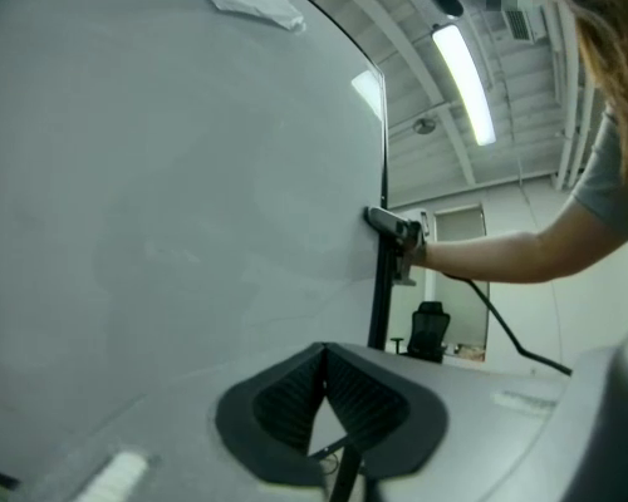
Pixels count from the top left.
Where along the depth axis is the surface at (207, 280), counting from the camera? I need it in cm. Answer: Maybe 11.4 centimetres.
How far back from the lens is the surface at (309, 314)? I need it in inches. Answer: Its depth is about 6.8 inches.
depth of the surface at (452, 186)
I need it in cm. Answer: Its depth is about 211.2 centimetres.
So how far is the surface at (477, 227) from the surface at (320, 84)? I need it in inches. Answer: I'd say 109.6 inches.
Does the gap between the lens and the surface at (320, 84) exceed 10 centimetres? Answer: Yes
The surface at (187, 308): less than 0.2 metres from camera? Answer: Yes
